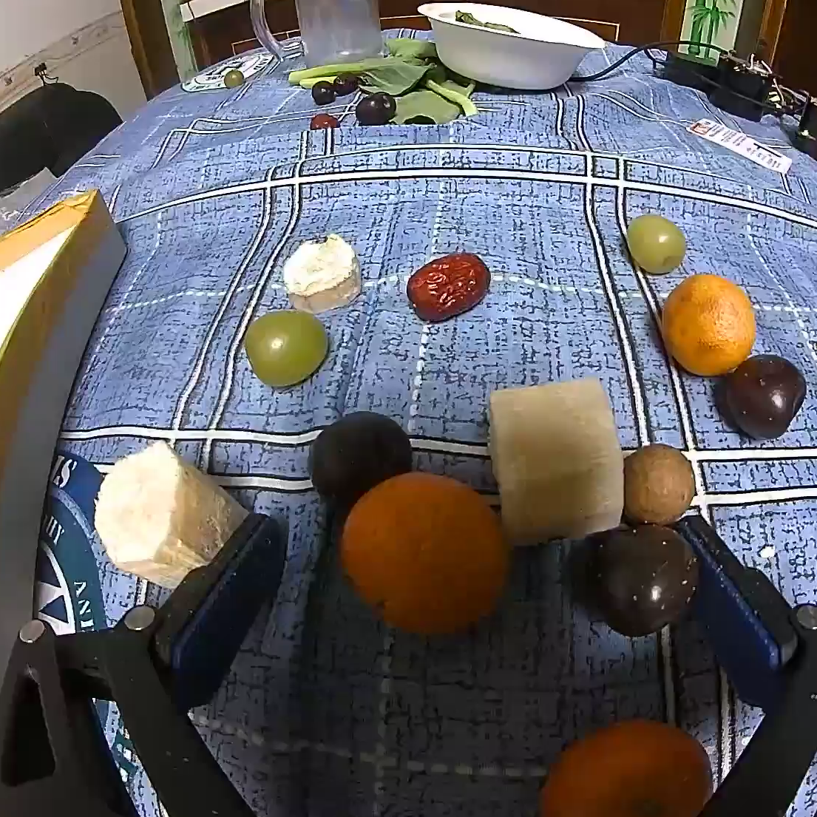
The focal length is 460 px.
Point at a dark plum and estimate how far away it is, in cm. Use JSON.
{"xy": [642, 580], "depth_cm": 8.3}
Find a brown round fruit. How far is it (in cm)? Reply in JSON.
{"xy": [658, 485], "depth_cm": 9.9}
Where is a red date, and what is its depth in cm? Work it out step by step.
Location: (447, 285)
Endpoints: (411, 305), (487, 267)
Span in pixels = √((487 - 411)² + (305 - 267)²) = 85 px
Actual span ≈ 2.9 cm
Distance from the camera = focal length × actual span / span in pixels = 460 × 2.9 / 85 = 15.7 cm
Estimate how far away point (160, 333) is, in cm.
15.3
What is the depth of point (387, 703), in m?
0.086
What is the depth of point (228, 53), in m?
0.837
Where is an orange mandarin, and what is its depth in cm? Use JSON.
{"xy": [425, 551], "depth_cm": 8.1}
